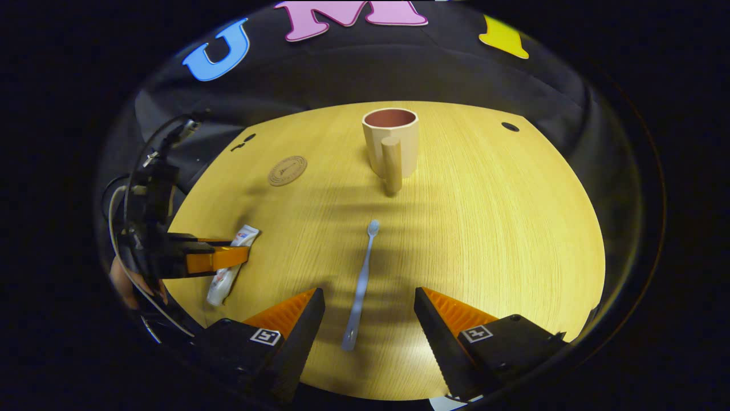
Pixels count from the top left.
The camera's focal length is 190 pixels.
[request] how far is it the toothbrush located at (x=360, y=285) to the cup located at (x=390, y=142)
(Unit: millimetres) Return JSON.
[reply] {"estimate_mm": 196}
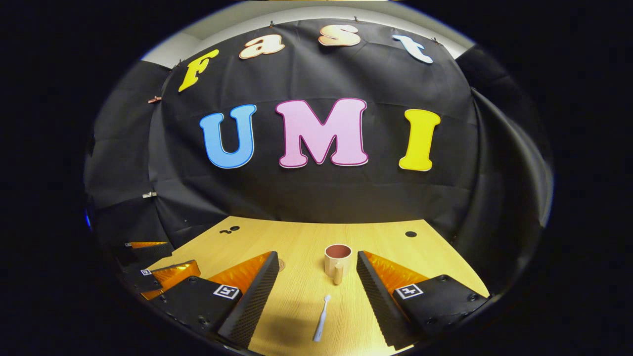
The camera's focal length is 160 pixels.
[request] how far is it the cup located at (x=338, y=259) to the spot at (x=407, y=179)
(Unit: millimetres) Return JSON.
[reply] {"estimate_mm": 499}
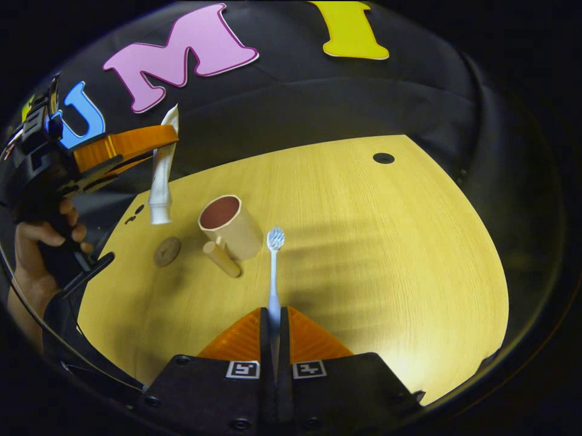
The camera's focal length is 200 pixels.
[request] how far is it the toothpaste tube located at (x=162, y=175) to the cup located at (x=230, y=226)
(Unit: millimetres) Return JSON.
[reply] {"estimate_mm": 145}
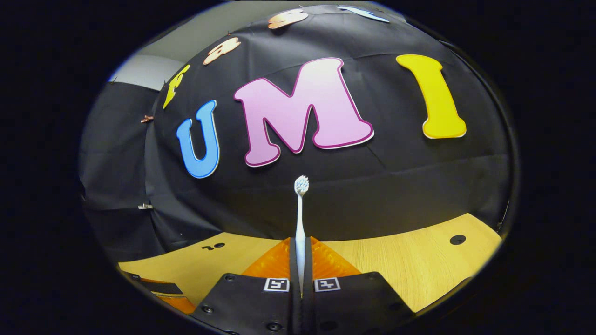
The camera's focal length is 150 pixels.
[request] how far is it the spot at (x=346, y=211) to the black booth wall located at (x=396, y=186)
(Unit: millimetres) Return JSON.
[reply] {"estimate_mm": 157}
